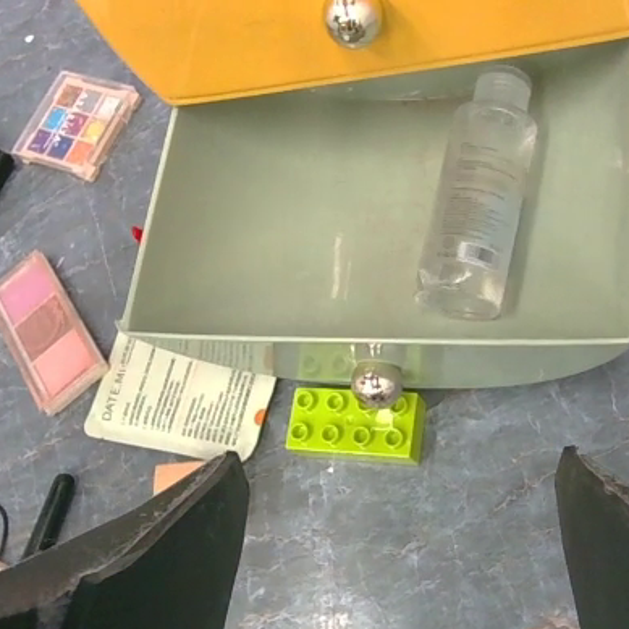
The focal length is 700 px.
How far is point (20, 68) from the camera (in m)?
0.52
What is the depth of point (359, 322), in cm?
35.6
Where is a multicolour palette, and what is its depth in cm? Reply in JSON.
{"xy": [84, 112], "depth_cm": 47.4}
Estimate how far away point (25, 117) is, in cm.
49.9
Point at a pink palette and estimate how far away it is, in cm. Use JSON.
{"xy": [55, 354], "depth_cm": 41.3}
